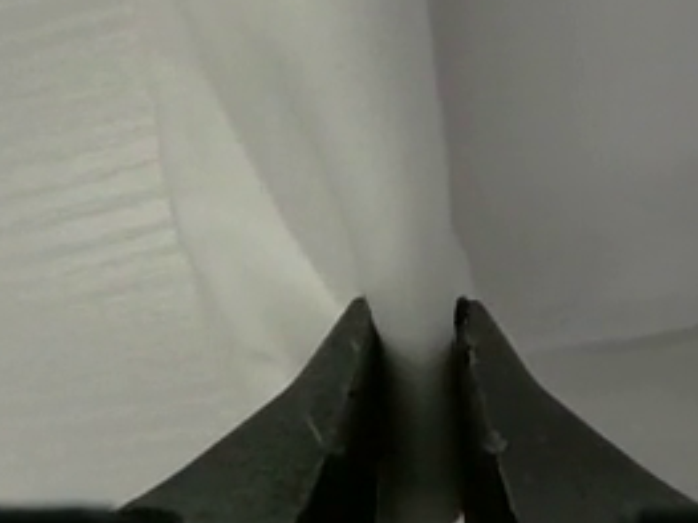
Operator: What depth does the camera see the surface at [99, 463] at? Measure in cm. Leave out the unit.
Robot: 21.6
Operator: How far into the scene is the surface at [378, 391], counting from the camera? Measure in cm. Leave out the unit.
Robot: 12.6
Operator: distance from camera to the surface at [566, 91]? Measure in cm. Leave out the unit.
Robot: 17.4
